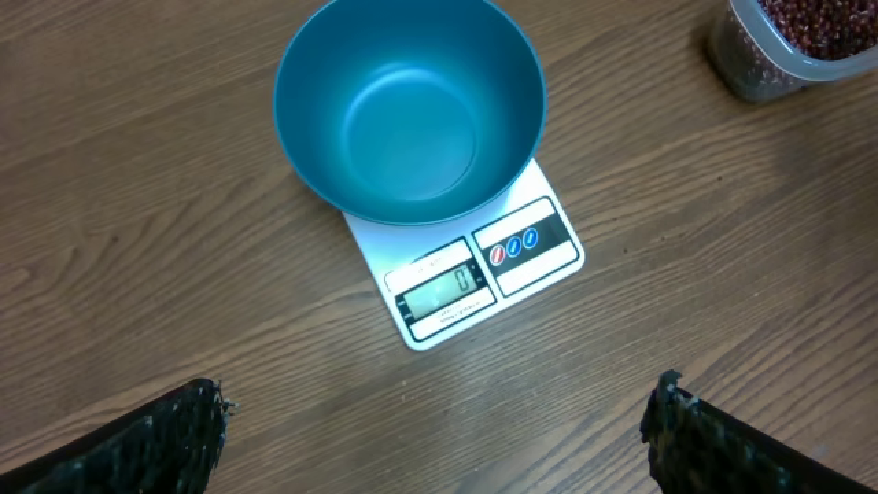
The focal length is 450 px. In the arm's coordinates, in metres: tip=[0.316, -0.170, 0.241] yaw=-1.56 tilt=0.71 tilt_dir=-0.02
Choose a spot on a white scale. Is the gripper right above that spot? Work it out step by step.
White scale: pixel (458, 268)
Where the gripper would land: (429, 374)
Offset right in the image: about 0.021 m
Offset up in the image: about 0.077 m
Image right, in the arm's axes = (cos(yaw), sin(yaw)) = (cos(-1.56), sin(-1.56)) = (0.011, -1.000)
Image up, in the arm's axes = (-sin(yaw), cos(yaw)) = (1.000, 0.011)
Move = offset right * image right + offset up * image up = 0.021 * (0.011, -1.000) + 0.077 * (1.000, 0.011) = (0.077, -0.020) m
New position = tip + move = (0.316, -0.170) + (0.077, -0.020) = (0.393, -0.190) m
Length of the move = sqrt(0.077^2 + (-0.020)^2) = 0.080 m
Lined up (within 0.02 m)? 0.080 >= 0.02, so no
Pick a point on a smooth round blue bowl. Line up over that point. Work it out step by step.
Smooth round blue bowl: pixel (409, 87)
Where the gripper would land: (429, 374)
Offset right in the image: about -0.019 m
Offset up in the image: about 0.214 m
Image right, in the arm's axes = (cos(yaw), sin(yaw)) = (cos(-1.56), sin(-1.56)) = (0.011, -1.000)
Image up, in the arm's axes = (-sin(yaw), cos(yaw)) = (1.000, 0.011)
Move = offset right * image right + offset up * image up = -0.019 * (0.011, -1.000) + 0.214 * (1.000, 0.011) = (0.214, 0.021) m
New position = tip + move = (0.316, -0.170) + (0.214, 0.021) = (0.530, -0.149) m
Length of the move = sqrt(0.214^2 + 0.021^2) = 0.215 m
Lined up to begin with (within 0.02 m)? 0.215 >= 0.02, so no
